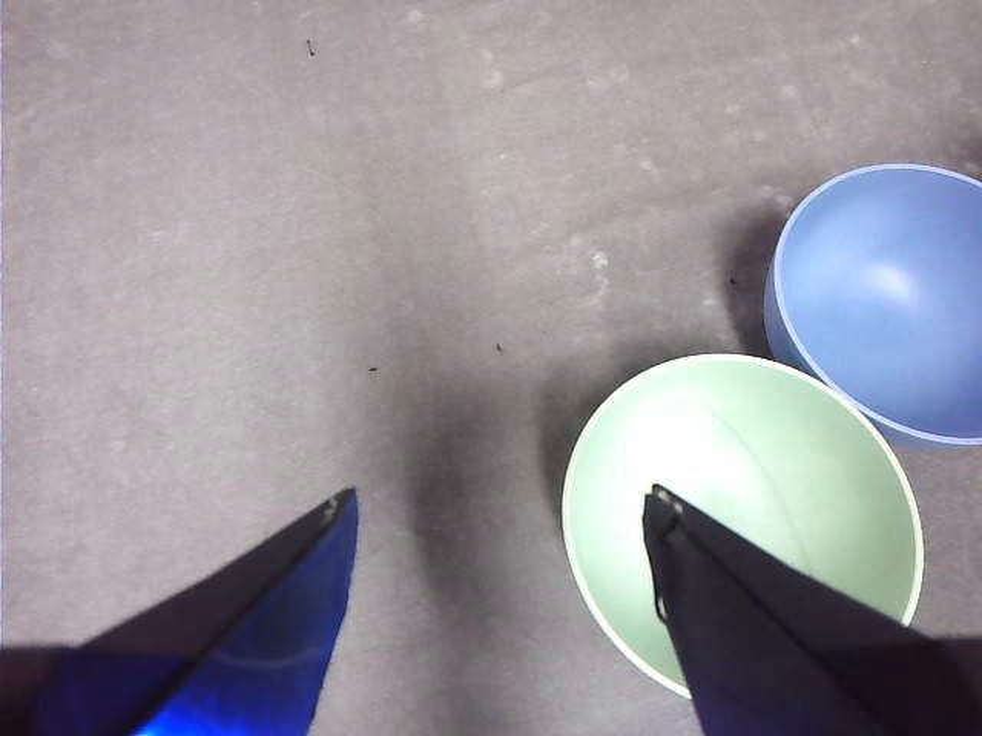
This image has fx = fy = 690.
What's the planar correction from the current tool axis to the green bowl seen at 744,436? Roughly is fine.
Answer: Right by 12 centimeters, then down by 8 centimeters.
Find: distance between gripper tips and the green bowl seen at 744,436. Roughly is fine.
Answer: 25 centimeters.
